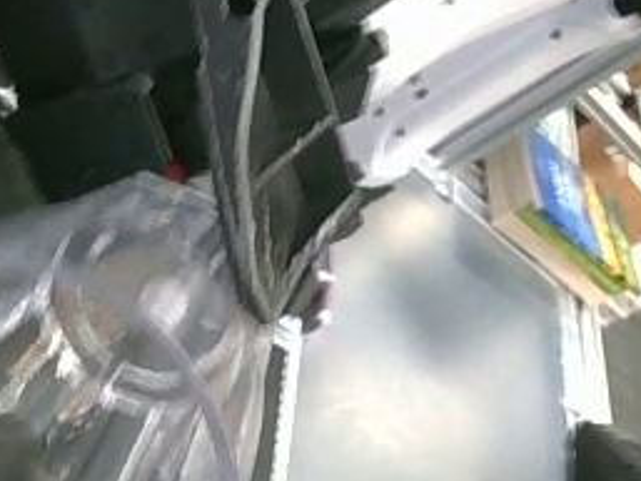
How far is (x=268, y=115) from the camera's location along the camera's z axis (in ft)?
0.842

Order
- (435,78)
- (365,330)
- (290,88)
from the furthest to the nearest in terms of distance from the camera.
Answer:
(365,330) > (435,78) > (290,88)

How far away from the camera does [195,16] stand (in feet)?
0.790

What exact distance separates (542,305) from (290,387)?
451 millimetres

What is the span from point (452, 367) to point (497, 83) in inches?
14.98

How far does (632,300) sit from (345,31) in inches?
34.18

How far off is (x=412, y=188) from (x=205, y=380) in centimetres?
79.8

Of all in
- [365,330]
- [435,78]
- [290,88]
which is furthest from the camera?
[365,330]

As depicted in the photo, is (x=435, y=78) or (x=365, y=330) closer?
(x=435, y=78)

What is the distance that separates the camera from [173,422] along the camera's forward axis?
19.9cm

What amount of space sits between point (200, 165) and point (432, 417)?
57.7 cm

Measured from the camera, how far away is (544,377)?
1.008 meters

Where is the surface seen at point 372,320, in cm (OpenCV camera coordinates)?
(4.5, 6.9, 83.2)

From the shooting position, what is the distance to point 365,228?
89.2cm

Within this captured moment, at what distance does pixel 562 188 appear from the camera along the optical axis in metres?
1.105

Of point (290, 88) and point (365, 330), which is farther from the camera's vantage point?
point (365, 330)

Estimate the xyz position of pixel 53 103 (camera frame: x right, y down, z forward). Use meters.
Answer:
(-0.075, -0.038, 0.277)

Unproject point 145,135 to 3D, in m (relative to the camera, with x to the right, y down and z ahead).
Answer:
(-0.049, -0.029, 0.277)

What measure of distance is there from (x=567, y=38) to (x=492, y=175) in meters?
0.545

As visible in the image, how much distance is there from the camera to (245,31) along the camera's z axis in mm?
236

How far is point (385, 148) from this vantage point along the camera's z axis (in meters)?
0.601

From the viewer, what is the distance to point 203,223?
0.222m
